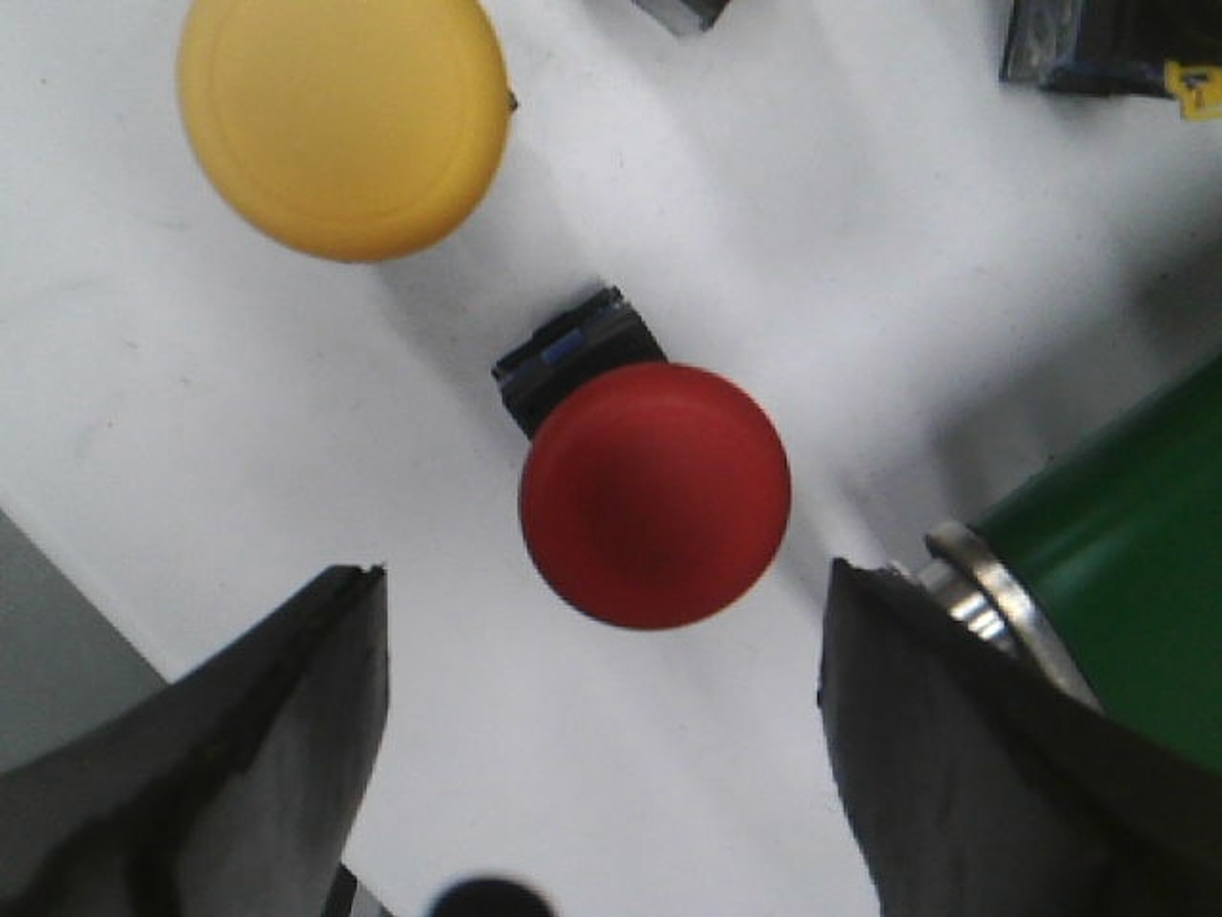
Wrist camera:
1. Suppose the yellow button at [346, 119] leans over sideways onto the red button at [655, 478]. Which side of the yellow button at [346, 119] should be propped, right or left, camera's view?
right
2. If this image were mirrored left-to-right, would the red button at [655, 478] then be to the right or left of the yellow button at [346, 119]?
left
